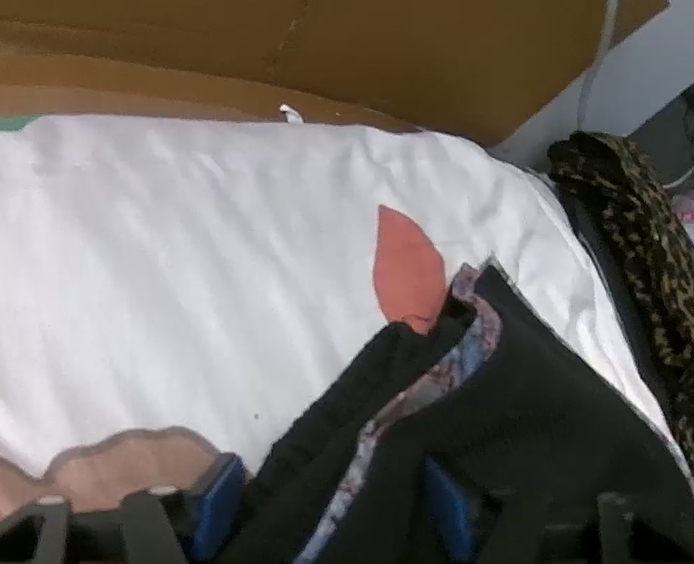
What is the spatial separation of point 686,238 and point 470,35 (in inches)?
10.71

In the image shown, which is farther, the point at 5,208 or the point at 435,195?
the point at 435,195

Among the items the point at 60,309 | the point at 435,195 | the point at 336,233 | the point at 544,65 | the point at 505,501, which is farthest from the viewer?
the point at 544,65

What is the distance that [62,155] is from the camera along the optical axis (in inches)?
7.26

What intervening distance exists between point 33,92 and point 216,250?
13.8 cm

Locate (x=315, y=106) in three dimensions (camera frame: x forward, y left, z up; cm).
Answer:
(33.2, 2.0, 11.8)

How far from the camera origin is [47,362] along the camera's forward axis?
13.9 centimetres

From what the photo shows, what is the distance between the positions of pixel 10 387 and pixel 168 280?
0.071m

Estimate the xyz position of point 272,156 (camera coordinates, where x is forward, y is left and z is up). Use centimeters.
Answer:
(25.0, 3.7, 6.3)

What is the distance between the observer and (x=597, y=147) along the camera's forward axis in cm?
39.7

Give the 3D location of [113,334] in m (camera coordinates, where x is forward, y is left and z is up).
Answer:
(0.158, 0.077, -0.016)

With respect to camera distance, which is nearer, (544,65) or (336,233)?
(336,233)

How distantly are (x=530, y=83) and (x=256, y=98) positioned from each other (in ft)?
0.734

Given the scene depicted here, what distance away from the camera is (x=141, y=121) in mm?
223

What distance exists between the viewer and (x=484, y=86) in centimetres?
37.4

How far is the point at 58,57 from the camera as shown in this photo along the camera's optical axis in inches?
9.36

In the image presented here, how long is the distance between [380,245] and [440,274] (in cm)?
4.1

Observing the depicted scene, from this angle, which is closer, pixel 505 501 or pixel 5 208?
pixel 505 501

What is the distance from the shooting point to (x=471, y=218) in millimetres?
319

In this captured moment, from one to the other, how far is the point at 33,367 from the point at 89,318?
0.026 m

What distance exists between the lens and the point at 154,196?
7.81 inches

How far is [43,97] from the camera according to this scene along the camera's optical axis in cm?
21.7

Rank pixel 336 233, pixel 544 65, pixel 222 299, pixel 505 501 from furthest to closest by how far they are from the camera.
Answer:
pixel 544 65, pixel 336 233, pixel 222 299, pixel 505 501
